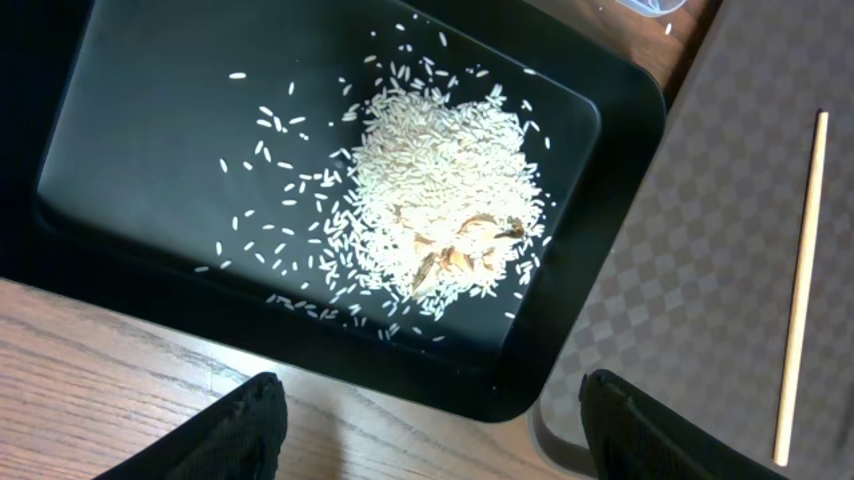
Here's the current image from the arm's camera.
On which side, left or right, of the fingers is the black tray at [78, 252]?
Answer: left
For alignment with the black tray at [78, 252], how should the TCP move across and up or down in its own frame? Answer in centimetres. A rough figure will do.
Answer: left: 17 cm, down: 2 cm
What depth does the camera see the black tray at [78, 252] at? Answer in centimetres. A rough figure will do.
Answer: around 20 cm
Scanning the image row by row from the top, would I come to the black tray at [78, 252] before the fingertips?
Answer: yes
